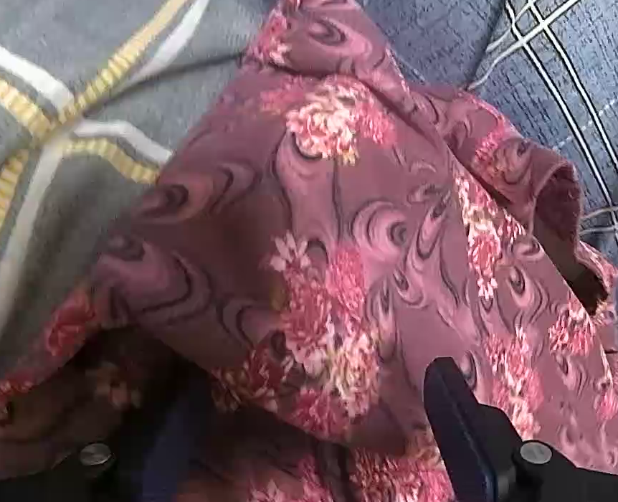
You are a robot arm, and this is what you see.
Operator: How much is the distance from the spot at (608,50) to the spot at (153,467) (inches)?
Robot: I get 11.0 inches.
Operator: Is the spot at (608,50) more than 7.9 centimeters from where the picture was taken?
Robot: Yes
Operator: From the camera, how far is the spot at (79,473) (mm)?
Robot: The depth is 67 millimeters.
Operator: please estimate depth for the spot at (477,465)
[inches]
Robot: That's 3.0 inches.
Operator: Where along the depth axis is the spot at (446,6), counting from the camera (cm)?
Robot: Roughly 20.4 centimeters.
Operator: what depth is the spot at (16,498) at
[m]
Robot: Close to 0.062 meters.
